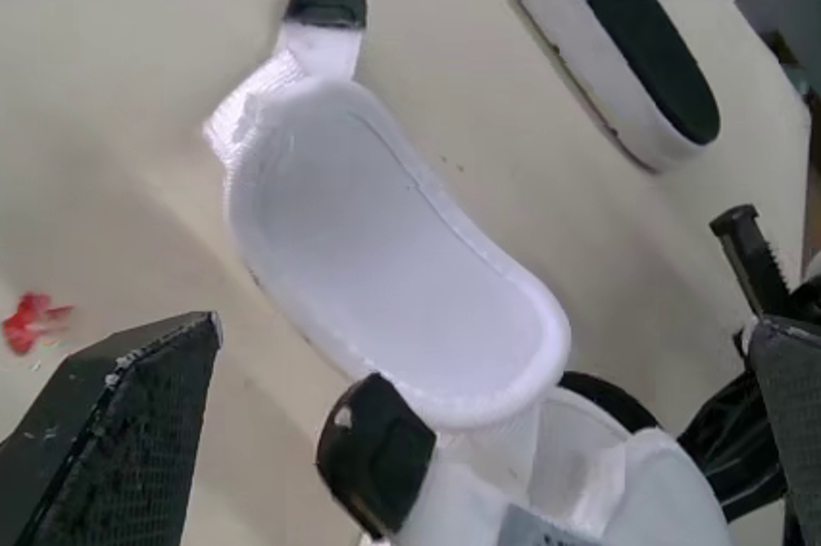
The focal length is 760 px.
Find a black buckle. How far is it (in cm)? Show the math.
Position in the image: (372, 454)
Edges: (335, 408), (415, 501)
Span in the image = √((415 - 335)² + (501 - 408)²) = 123 px
True span ≈ 1.6 cm
Distance = focal length × true span / span in the image = 760 × 1.6 / 123 = 9.9 cm
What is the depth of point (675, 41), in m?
0.35
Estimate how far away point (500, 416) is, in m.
0.14
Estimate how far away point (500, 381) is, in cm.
14.0
